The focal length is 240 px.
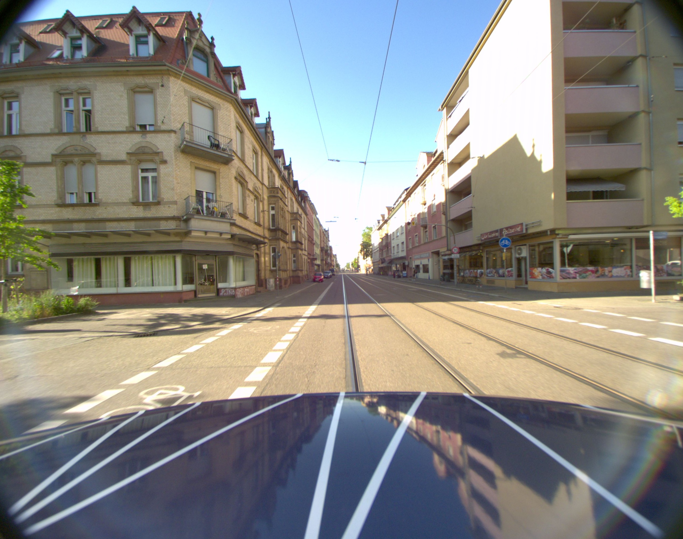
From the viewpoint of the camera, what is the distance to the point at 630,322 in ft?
22.4

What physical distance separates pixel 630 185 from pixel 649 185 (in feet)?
2.23

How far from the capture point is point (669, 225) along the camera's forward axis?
460 inches

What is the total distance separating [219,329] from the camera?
24.6 feet

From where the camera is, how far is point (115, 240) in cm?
1260

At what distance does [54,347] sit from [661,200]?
23.9 meters

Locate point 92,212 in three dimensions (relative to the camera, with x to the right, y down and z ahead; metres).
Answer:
(-13.13, -3.11, 12.56)

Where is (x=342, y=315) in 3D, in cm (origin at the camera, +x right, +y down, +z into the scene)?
(-2, 162, 901)

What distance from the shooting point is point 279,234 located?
21483 mm

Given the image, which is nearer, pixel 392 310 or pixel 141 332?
pixel 141 332

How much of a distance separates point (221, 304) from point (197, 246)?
11.4 ft

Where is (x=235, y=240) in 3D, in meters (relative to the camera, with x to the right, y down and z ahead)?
(-6.68, -1.99, 14.88)

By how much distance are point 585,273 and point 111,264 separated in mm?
25302

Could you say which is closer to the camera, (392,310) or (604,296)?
(392,310)

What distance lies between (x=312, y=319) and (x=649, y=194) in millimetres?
17176

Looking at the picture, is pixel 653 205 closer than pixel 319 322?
No

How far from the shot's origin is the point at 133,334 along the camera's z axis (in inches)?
281

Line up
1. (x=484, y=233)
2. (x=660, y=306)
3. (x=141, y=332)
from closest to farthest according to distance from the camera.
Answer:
(x=141, y=332) → (x=660, y=306) → (x=484, y=233)

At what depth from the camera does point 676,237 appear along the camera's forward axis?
1245 centimetres

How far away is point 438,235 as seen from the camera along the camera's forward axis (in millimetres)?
28045

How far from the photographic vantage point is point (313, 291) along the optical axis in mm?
19757

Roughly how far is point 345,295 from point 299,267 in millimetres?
16030

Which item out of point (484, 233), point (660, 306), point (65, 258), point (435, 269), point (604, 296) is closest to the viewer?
point (660, 306)
